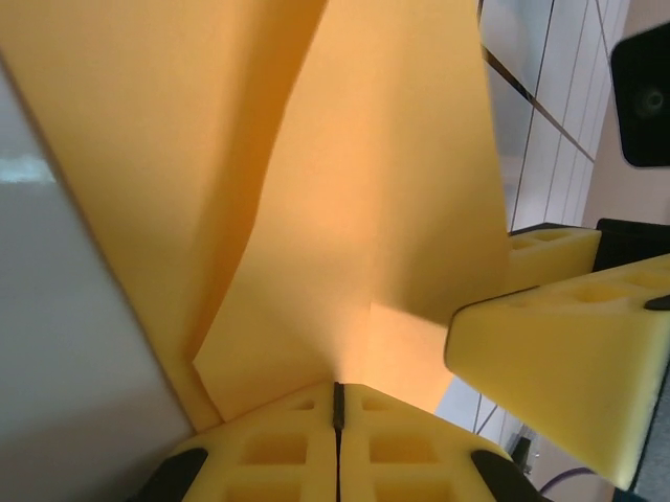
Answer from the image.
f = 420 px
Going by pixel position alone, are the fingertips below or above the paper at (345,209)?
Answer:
The fingertips appear below the paper at (345,209) in the image.
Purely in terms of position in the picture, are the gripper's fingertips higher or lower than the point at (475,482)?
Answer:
In the picture, the gripper's fingertips appear higher than the point at (475,482).
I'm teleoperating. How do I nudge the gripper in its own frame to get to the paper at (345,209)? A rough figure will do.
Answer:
0cm to the right, 4cm up and 1cm forward in the gripper frame.
